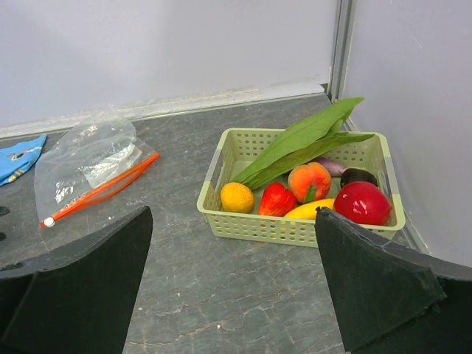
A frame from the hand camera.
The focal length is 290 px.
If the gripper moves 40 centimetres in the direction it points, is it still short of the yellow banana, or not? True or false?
false
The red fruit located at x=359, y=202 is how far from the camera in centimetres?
40.0
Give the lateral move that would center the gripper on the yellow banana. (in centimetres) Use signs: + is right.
+11.8
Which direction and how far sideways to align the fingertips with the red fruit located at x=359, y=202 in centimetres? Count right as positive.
+17.5
